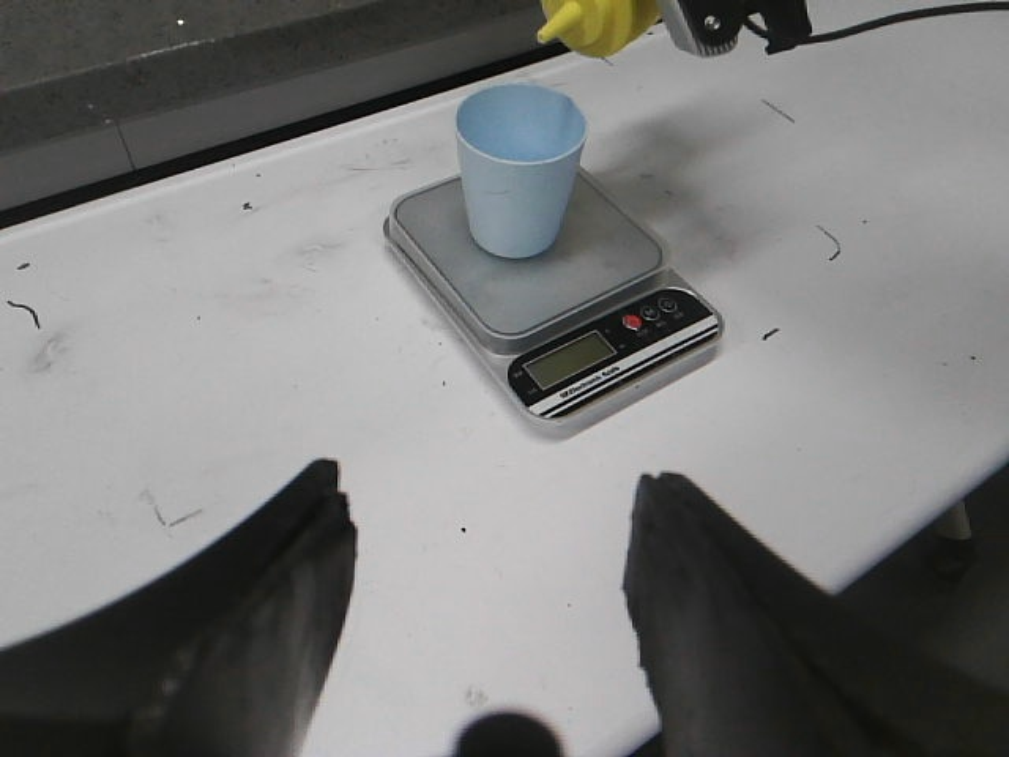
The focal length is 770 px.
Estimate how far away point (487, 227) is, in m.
0.459
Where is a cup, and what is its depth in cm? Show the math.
Position in the image: (521, 133)
Edge pixels: (521, 84), (521, 257)
Size in the image = 257 - 84 = 173 px
Real size: about 10.1 cm
Depth = focal length * real size / size in the image = 770 * 10.1 / 173 = 45.0 cm
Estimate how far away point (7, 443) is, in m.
0.424
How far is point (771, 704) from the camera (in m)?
0.078
